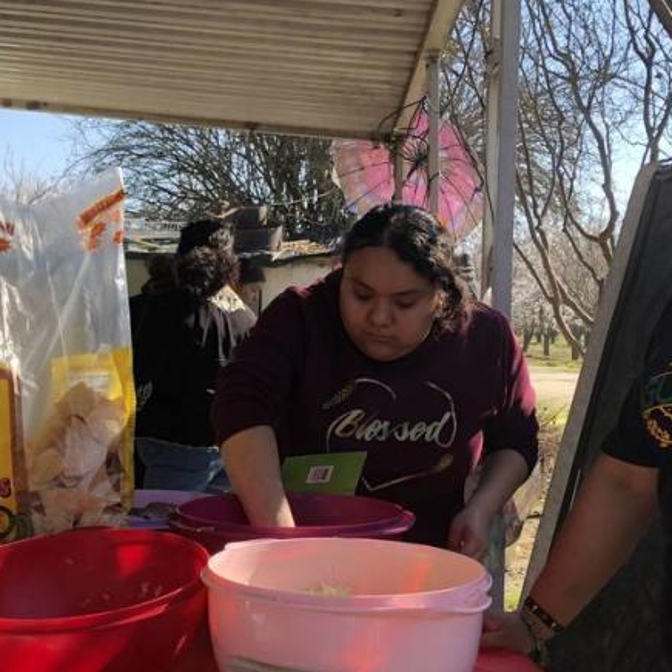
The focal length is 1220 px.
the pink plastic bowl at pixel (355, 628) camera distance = 1.29 metres
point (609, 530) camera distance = 1.89 metres
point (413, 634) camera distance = 1.31 metres
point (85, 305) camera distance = 1.87 metres
